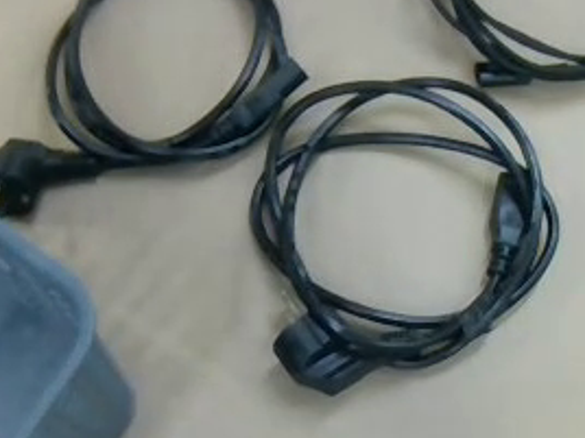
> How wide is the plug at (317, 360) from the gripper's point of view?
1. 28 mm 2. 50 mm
1
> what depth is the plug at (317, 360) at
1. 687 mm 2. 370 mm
2
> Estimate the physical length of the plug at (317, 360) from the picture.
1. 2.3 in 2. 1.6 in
2
